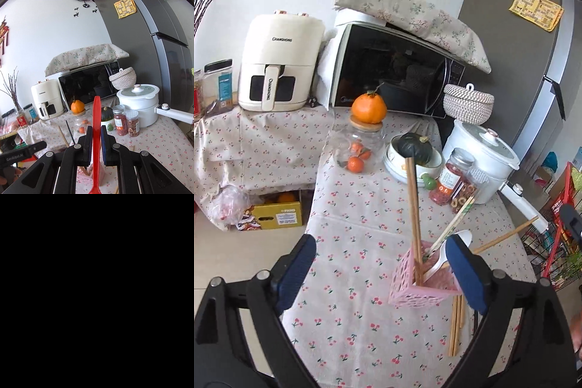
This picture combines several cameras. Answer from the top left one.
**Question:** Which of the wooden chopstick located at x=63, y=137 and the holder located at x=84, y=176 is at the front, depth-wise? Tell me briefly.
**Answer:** Looks like the holder.

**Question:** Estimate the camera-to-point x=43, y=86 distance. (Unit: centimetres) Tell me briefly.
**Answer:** About 58.5 cm from the camera.

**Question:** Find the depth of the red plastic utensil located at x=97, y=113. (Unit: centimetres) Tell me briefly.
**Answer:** The depth is 12.7 cm.

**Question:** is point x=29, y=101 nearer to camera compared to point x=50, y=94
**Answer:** no

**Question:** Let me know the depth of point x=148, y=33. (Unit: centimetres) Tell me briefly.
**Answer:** It's about 44.5 cm away.

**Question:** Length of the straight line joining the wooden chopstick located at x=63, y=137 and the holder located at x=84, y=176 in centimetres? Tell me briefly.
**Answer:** 13.7 cm or so.

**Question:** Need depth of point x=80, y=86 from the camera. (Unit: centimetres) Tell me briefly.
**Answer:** 61.3 cm or so.

